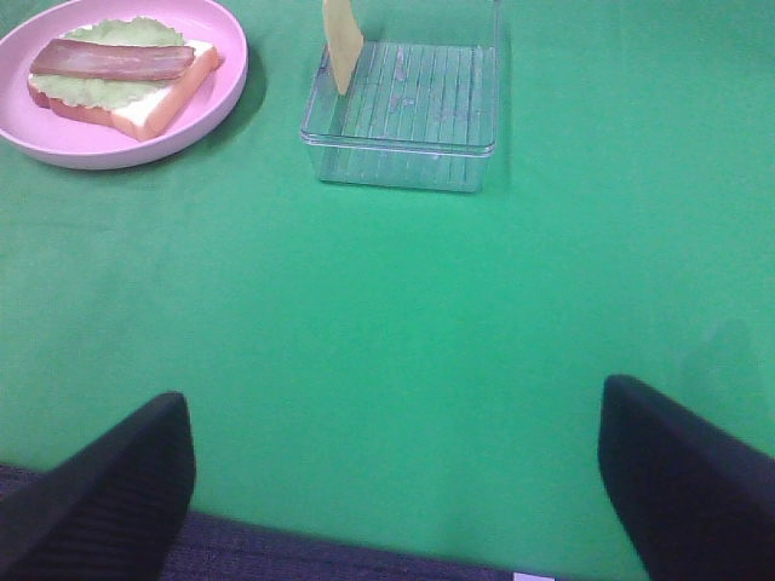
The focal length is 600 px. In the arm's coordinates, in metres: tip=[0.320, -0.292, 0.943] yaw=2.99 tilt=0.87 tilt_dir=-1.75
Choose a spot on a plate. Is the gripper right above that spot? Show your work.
Plate: at (55, 139)
Going straight down, the gripper lands at: (364, 535)
Gap right in the image ≈ -0.239 m
Gap up in the image ≈ 0.283 m
Image right, in the arm's axes = (cos(yaw), sin(yaw)) = (cos(2.99), sin(2.99)) = (-0.989, 0.151)
Image up, in the arm's axes = (-sin(yaw), cos(yaw)) = (-0.151, -0.989)
Move = gap right · image right + gap up · image up = -0.239 · (-0.989, 0.151) + 0.283 · (-0.151, -0.989) = (0.194, -0.316) m
Goal = tip + move = (0.320, -0.292) + (0.194, -0.316) = (0.514, -0.608) m
Length of the move = √(0.194² + (-0.316)²) = 0.371 m
Lined up (within 0.02 m)? 0.371 ≥ 0.02, so no
